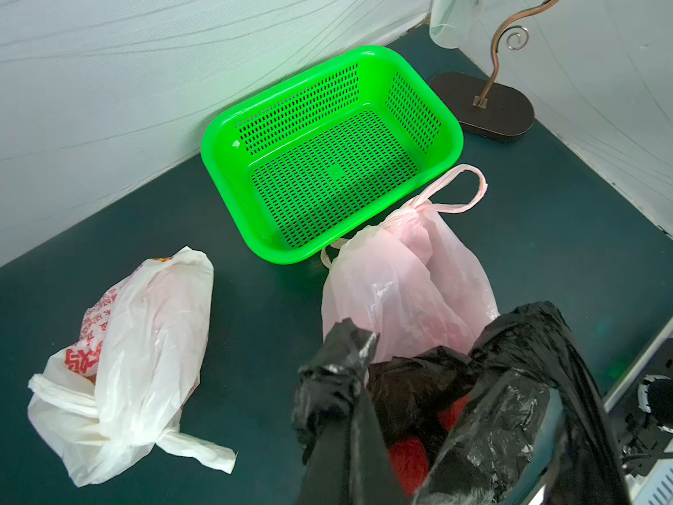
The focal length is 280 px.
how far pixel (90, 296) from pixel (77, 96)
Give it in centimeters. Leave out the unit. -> 27.6
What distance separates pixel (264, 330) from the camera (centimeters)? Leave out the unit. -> 44.9
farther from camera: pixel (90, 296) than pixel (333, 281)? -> Yes.
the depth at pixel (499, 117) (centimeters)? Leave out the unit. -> 53.4
